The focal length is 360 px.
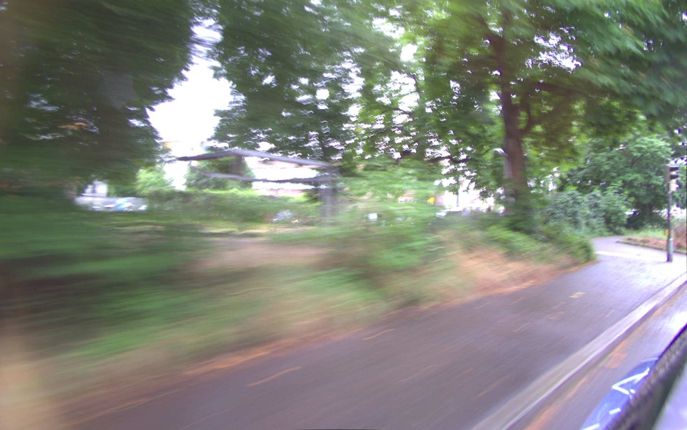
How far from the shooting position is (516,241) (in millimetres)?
8789

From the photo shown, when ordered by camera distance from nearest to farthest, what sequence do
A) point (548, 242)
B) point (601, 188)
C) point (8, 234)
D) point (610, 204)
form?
point (8, 234), point (548, 242), point (610, 204), point (601, 188)

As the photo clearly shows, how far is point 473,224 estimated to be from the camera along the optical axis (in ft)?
31.3

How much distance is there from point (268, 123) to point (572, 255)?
30.5 feet

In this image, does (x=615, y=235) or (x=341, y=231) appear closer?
(x=341, y=231)

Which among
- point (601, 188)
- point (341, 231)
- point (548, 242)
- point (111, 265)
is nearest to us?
point (111, 265)

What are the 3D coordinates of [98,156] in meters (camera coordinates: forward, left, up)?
(3.76, 2.54, 0.56)

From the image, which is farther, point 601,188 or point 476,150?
point 601,188

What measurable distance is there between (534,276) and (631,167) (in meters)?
20.8

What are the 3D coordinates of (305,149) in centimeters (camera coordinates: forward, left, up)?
(1566, 147, 262)

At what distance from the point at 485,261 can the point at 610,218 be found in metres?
19.9

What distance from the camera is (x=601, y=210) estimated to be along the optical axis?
20.9 metres

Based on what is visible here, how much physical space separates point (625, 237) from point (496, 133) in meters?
7.96

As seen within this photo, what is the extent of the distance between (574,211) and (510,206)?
11653 millimetres

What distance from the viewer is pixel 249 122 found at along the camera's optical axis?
15.3ft

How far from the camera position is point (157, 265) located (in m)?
3.98

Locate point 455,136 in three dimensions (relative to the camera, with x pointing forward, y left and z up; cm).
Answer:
(1528, -501, 307)

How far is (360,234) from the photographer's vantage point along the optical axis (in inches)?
215

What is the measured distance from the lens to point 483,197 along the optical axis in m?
20.0

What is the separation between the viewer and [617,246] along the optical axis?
15.7 metres

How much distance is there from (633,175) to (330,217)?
25384mm

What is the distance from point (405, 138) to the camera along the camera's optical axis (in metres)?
26.8

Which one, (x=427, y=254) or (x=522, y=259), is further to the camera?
(x=522, y=259)
